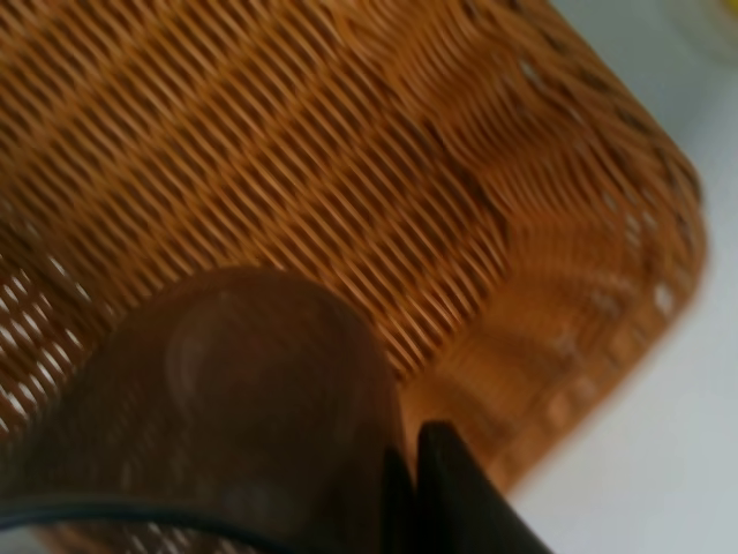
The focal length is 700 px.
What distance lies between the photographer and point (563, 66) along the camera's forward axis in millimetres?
182

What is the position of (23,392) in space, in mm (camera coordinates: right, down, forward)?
(-114, 39, 234)

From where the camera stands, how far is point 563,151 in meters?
0.203

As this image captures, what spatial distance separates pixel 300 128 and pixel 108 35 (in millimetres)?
67

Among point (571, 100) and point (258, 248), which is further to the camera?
point (258, 248)

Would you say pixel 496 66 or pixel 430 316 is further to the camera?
pixel 430 316

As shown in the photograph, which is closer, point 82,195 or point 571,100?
point 571,100

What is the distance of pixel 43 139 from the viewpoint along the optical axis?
0.229 metres

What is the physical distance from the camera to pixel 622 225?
7.91 inches

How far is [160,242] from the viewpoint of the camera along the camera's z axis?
23.3cm

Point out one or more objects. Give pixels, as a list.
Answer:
- picker (232,394)

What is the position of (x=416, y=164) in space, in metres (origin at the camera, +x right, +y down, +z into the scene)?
(0.017, -0.037, 0.236)

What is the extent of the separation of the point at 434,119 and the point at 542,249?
0.056 m

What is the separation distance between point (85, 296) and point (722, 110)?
0.748 feet

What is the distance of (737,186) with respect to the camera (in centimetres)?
25.2

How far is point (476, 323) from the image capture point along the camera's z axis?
241 millimetres

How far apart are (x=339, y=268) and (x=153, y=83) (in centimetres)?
8.4

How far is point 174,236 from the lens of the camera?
9.17 inches
